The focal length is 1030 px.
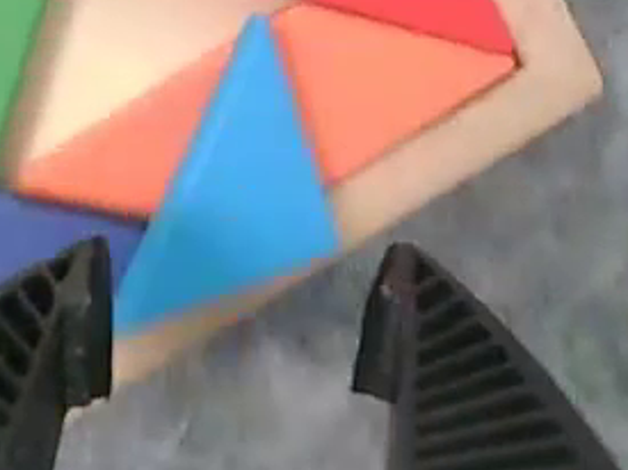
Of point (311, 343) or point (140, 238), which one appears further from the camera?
point (311, 343)

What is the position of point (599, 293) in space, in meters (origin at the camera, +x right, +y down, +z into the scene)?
(0.046, 0.009, 0.177)

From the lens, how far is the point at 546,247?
173 mm

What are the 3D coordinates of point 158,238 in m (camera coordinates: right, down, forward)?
(-0.021, 0.001, 0.140)

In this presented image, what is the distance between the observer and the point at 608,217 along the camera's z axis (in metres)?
0.174

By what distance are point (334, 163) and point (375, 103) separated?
1.1 cm

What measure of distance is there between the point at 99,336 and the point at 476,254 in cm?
7.1

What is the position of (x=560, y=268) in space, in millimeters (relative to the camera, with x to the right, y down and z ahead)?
(39, 5, 174)

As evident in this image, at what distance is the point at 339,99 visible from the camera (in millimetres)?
150

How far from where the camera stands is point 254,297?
0.156 metres

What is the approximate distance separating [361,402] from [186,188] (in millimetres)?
52

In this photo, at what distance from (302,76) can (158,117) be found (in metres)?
0.022

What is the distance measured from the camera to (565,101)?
6.25 inches

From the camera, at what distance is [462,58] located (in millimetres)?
153

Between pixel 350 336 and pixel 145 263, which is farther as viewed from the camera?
pixel 350 336

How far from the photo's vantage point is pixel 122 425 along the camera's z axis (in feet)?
0.533

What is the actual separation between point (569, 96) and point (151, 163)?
0.063 meters

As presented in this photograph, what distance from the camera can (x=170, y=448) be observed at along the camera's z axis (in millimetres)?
165

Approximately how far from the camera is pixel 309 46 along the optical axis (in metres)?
0.147

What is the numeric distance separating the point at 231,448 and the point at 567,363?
5.7 centimetres

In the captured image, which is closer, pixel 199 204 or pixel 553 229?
pixel 199 204
